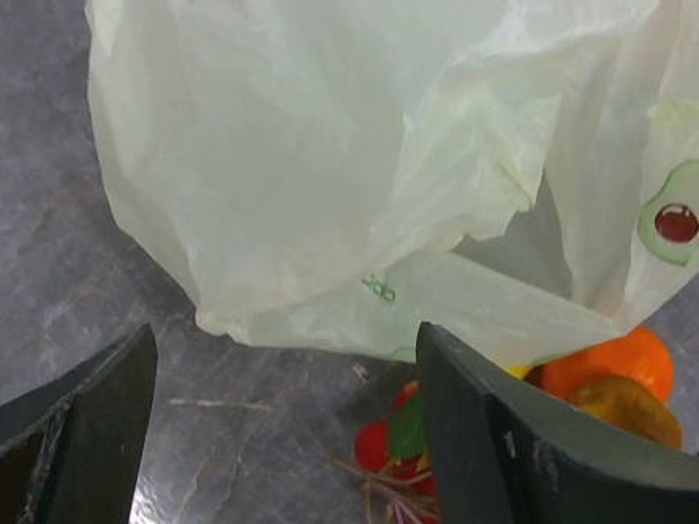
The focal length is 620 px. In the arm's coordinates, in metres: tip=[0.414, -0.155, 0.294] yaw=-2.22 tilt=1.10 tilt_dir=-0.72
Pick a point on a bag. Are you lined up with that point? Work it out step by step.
Bag: at (389, 106)
Where the gripper would land if lowered vertically: (233, 377)
Offset right in the image ≈ 0.056 m
Offset up in the image ≈ 0.109 m
Image right, in the arm's axes = (cos(yaw), sin(yaw)) = (cos(-2.22), sin(-2.22)) = (-0.605, -0.797)
Image up, in the arm's axes = (-sin(yaw), cos(yaw)) = (0.797, -0.605)
Move = offset right · image right + offset up · image up = 0.056 · (-0.605, -0.797) + 0.109 · (0.797, -0.605) = (0.053, -0.111) m
New position = tip + move = (0.414, -0.155) + (0.053, -0.111) = (0.467, -0.266) m
Distance to move = √(0.053² + (-0.111)²) = 0.123 m
Lined up (within 0.02 m)? 0.123 ≥ 0.02, so no
